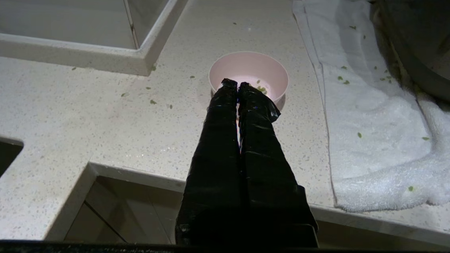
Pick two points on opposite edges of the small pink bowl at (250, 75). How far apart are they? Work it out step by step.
Physical size ≈ 11.9 cm
Endpoints: (211, 68), (288, 82)
Size in the image = √((288 − 211)² + (82 − 68)²) = 78 px
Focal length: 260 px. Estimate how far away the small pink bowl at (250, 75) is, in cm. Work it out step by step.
Distance from the camera = focal length × physical size ÷ size in the image = 260 × 11.9 ÷ 78 = 39.7 cm
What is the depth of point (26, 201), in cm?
31.2
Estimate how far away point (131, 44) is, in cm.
42.5
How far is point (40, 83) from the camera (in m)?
0.440
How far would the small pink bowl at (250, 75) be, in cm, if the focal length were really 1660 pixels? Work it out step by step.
Distance from the camera = focal length × physical size ÷ size in the image = 1660 × 11.9 ÷ 78 = 253.3 cm
